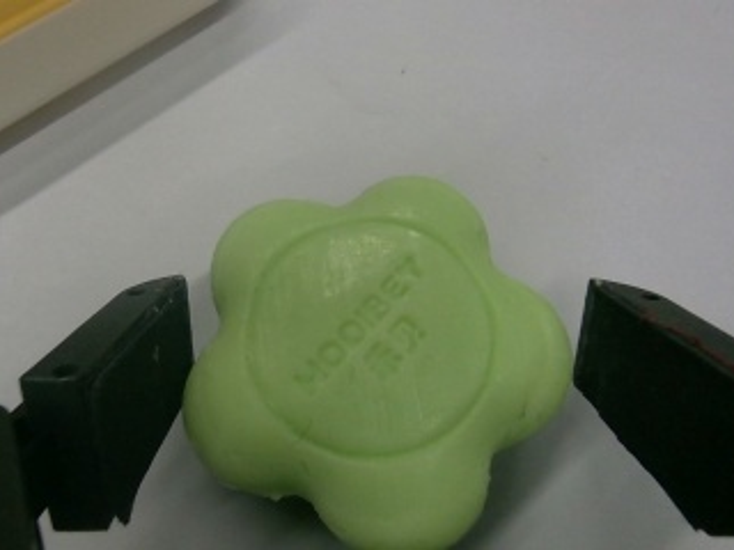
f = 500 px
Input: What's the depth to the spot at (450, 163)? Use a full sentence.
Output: Measured from the camera, the spot at (450, 163) is 6.4in away.
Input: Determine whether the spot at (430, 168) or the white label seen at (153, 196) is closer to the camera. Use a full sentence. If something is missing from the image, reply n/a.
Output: n/a
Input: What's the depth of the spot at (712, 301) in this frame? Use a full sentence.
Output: The spot at (712, 301) has a depth from the camera of 6.0in.
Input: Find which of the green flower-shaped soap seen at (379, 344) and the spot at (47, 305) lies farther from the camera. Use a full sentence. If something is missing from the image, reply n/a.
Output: Given the green flower-shaped soap seen at (379, 344) and the spot at (47, 305), the farther one from the lens is the spot at (47, 305).
